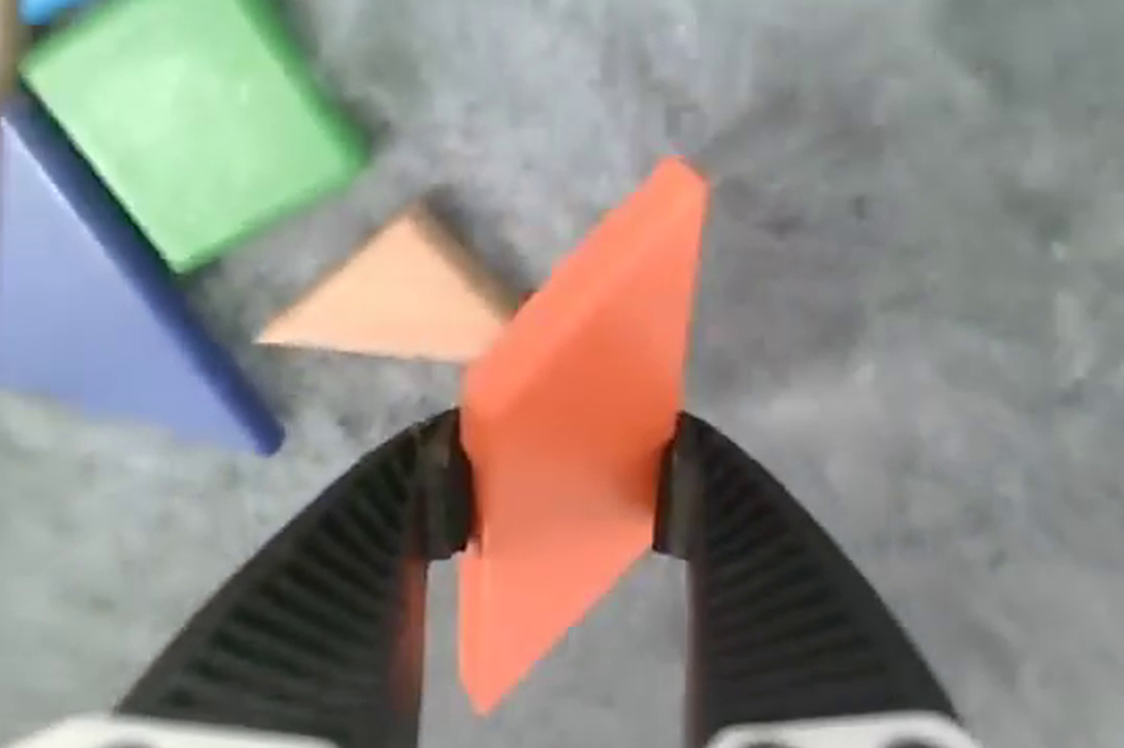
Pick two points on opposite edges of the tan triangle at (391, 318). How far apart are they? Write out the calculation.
Physical size ≈ 2.1 cm
Opposite edges: (343, 262), (428, 360)
Apparent size = √((428 − 343)² + (360 − 262)²) = 130 px
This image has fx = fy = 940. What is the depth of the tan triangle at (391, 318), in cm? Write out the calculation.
Depth = focal length × physical size ÷ apparent size = 940 × 2.1 ÷ 130 = 15.2 cm
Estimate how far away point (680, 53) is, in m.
0.137
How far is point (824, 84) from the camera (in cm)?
13.8
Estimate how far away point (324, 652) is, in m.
0.084
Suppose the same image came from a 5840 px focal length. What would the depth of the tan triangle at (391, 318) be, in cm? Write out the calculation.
Depth = focal length × physical size ÷ apparent size = 5840 × 2.1 ÷ 130 = 94.3 cm
